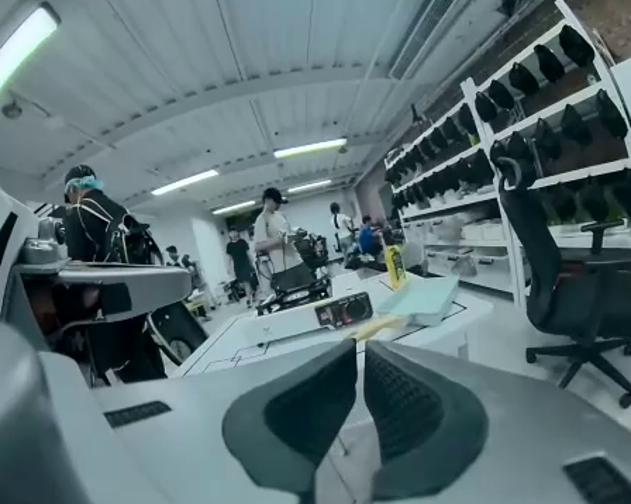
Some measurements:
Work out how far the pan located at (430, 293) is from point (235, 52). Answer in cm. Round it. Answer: 258 centimeters
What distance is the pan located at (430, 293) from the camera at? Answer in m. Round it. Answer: 0.50 meters
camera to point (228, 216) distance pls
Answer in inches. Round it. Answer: 214 inches
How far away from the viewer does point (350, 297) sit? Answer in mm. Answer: 529 millimeters
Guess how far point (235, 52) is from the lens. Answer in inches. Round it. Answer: 62 inches
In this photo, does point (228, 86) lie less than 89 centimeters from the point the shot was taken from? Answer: no
